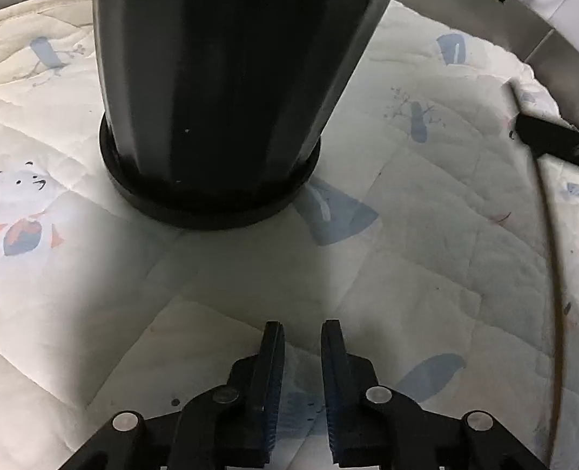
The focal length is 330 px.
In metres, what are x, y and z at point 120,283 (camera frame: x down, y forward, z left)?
(0.019, 0.122, 0.069)

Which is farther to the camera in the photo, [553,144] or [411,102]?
[411,102]

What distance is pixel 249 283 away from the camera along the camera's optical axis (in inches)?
5.42

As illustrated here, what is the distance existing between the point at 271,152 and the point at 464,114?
22.1 cm

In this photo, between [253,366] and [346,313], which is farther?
[346,313]

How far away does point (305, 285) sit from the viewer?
0.144 metres

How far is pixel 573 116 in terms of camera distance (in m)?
0.354

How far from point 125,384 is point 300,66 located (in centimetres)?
12.3

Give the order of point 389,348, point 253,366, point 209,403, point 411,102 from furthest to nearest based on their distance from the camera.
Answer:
point 411,102 > point 389,348 > point 253,366 > point 209,403

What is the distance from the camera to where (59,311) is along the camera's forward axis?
108 millimetres

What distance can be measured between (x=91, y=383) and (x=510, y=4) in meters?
0.523

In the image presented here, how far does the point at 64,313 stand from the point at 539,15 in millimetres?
612

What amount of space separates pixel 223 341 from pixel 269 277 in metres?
0.034

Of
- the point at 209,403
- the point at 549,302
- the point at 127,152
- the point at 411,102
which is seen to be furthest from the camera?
the point at 411,102

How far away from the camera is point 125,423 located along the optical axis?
2.42 inches

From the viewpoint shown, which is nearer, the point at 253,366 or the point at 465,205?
the point at 253,366

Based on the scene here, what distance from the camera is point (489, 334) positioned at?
0.156m

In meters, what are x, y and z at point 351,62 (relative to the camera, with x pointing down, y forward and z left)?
(-0.058, 0.099, -0.020)

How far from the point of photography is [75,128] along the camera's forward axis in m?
0.146

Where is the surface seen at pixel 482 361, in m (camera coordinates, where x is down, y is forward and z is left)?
(0.068, 0.147, -0.103)

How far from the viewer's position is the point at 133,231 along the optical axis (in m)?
0.133

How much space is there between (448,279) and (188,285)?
132 millimetres

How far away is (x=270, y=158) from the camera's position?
121 millimetres
